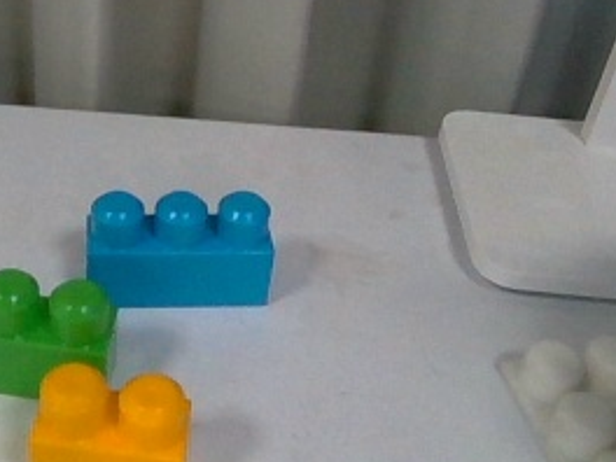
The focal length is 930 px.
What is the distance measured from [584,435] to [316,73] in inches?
13.42

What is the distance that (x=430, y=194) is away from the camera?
0.623 meters

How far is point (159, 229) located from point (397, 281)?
0.487 ft

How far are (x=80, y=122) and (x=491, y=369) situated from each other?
315mm

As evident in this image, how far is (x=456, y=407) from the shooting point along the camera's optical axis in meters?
0.478

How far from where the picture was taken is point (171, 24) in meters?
0.678

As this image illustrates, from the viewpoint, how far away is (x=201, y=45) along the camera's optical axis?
669 mm

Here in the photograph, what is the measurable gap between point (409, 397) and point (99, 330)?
0.522 ft

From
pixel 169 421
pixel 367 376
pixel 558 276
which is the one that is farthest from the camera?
pixel 558 276

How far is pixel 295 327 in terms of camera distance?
1.651 ft

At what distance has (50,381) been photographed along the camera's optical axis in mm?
375

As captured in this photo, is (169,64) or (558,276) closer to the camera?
(558,276)

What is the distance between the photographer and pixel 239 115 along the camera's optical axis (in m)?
0.696

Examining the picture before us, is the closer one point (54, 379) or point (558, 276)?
point (54, 379)

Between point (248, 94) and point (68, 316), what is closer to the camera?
point (68, 316)

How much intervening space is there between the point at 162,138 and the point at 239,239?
178 mm

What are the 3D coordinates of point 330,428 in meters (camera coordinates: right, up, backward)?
(0.009, -0.092, -0.455)

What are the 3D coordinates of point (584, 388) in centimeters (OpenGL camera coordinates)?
(13.0, -7.4, -47.8)

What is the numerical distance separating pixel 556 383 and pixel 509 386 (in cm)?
2.8

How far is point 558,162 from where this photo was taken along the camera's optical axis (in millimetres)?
640

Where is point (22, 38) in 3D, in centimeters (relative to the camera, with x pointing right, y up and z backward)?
(-21.7, 14.6, -67.9)

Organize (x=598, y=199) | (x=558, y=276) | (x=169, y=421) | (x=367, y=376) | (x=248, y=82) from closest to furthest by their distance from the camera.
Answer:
(x=169, y=421) < (x=367, y=376) < (x=558, y=276) < (x=598, y=199) < (x=248, y=82)

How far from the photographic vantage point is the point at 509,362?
1.650 ft
